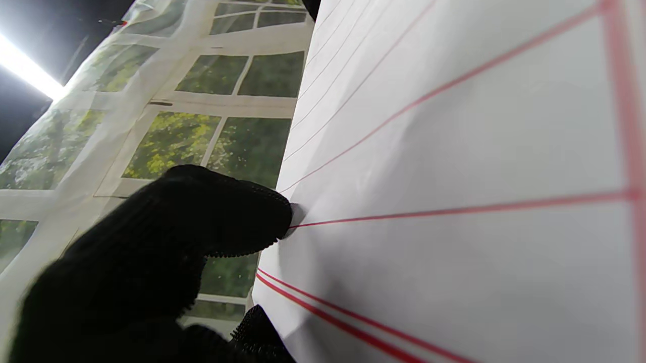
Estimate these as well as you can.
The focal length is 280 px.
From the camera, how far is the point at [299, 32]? 85.8 cm
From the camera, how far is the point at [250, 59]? 81.1 cm
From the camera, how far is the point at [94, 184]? 64.6 cm
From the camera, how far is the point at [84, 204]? 61.7 cm
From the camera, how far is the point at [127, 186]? 62.8 cm
